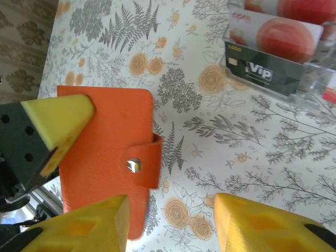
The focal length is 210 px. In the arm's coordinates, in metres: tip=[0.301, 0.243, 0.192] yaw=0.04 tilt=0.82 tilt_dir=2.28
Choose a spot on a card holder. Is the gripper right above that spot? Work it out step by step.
Card holder: pixel (105, 131)
Going straight down, the gripper lands at: (255, 176)
Error right in the image ≈ -0.063 m
Error up in the image ≈ 0.042 m
Image right, in the arm's axes = (cos(yaw), sin(yaw)) = (cos(0.04), sin(0.04)) = (0.999, 0.040)
Image up, in the arm's axes = (-sin(yaw), cos(yaw)) = (-0.040, 0.999)
Move = error right · image right + error up · image up = -0.063 · (0.999, 0.040) + 0.042 · (-0.040, 0.999) = (-0.065, 0.039) m
Goal = tip + move = (0.301, 0.243) + (-0.065, 0.039) = (0.236, 0.282) m
Length of the move = √((-0.065)² + 0.039²) = 0.076 m
Lined up (within 0.02 m)? 0.076 ≥ 0.02, so no
